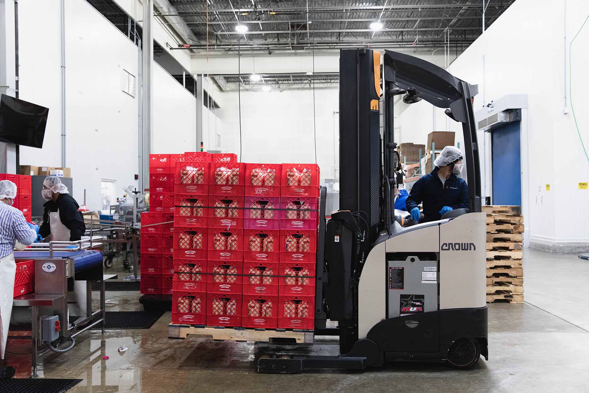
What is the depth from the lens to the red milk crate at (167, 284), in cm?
625.4
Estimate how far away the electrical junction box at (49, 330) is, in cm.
402.0
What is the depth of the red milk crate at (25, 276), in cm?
400.4
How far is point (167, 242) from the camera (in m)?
6.27
